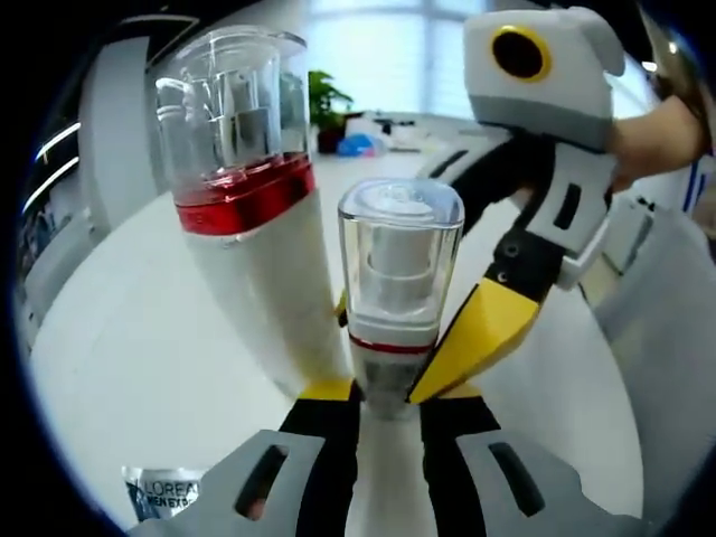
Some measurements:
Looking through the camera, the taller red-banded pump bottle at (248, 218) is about 5.0 centimetres away.
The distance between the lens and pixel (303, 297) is 7.4 centimetres.
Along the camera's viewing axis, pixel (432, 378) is 7.3 centimetres out.
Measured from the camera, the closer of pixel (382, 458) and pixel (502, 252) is pixel (502, 252).
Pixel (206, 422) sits 10.3 centimetres from the camera.
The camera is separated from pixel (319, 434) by 6.4 centimetres.
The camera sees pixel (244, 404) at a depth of 12.0 centimetres.
